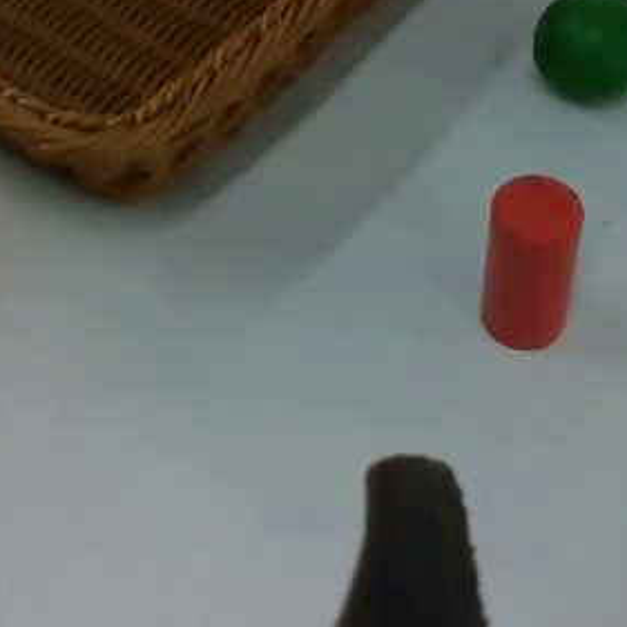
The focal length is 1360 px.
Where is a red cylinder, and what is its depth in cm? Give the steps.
Pixel: (532, 262)
Edge pixels: (487, 257), (575, 269)
Size in pixels = √((575 - 487)² + (269 - 257)²) = 89 px
Actual size ≈ 2.8 cm
Depth = focal length · actual size / size in pixels = 1360 · 2.8 / 89 = 42.8 cm
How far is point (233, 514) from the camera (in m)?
0.428
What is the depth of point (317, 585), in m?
0.411
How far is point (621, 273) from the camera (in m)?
0.481
